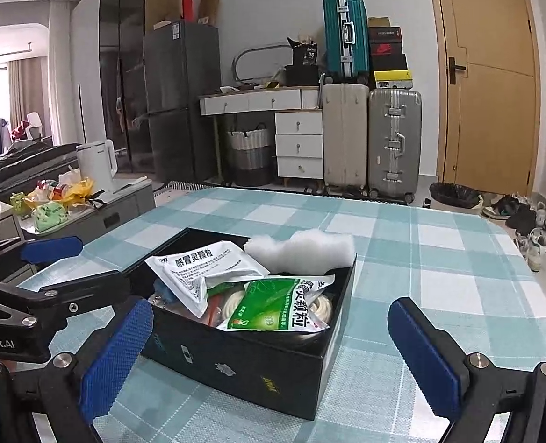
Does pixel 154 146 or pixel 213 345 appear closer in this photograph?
pixel 213 345

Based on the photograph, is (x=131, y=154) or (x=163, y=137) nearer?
(x=163, y=137)

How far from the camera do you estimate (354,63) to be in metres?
1.589

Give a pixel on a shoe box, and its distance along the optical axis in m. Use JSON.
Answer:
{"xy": [386, 51], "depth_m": 1.553}

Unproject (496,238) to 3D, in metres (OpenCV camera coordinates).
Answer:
(0.378, 0.030, 0.377)

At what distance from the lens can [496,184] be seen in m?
1.808

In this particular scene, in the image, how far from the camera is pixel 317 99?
1.788m

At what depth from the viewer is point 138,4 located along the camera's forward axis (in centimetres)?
195.5

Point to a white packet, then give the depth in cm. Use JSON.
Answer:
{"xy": [206, 270], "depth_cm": 22.9}

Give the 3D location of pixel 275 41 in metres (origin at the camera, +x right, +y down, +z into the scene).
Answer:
(0.023, -1.501, 2.055)

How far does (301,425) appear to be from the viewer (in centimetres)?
16.1

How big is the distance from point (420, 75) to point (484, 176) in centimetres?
94.7

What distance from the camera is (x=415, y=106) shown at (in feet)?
4.880

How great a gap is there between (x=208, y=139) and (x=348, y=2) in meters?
1.567

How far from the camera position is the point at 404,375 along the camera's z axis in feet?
0.624

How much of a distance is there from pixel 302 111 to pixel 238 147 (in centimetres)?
56.2

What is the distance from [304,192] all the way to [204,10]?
1.988 m

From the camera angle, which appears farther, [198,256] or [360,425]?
[198,256]

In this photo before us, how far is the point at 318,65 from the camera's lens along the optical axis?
175.9cm

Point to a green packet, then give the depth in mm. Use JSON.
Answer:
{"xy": [280, 305], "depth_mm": 181}

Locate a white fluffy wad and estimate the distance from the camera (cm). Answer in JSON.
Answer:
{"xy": [299, 246], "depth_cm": 22.8}
